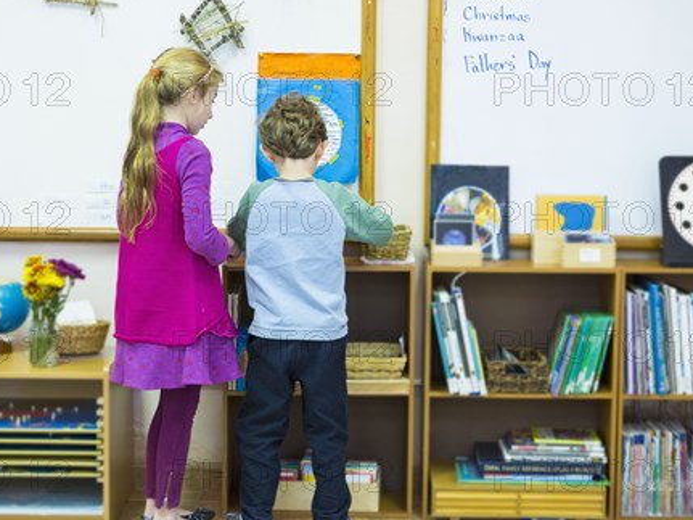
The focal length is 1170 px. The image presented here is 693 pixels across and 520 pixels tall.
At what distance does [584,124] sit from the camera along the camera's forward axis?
3.41m

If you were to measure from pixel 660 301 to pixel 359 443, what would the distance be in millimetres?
979

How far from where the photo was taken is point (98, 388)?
348 cm

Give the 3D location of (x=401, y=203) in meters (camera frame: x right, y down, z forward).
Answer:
(0.16, -0.17, 3.45)

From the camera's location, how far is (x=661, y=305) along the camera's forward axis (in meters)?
3.29

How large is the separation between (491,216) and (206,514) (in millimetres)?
1166

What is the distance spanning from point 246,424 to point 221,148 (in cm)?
83

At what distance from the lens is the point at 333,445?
305cm

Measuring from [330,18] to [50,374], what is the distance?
1263mm

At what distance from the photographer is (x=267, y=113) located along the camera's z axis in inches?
118

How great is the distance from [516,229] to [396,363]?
1.82ft

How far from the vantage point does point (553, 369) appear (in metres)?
3.29

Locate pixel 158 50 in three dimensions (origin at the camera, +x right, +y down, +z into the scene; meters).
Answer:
(-0.54, -0.60, 3.35)

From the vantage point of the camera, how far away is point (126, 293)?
298cm

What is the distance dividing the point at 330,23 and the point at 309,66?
14cm

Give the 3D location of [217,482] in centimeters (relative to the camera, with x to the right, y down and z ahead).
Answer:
(-38, 66, 348)

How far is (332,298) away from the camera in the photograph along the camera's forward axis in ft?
9.85

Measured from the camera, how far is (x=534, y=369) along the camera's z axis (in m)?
3.25
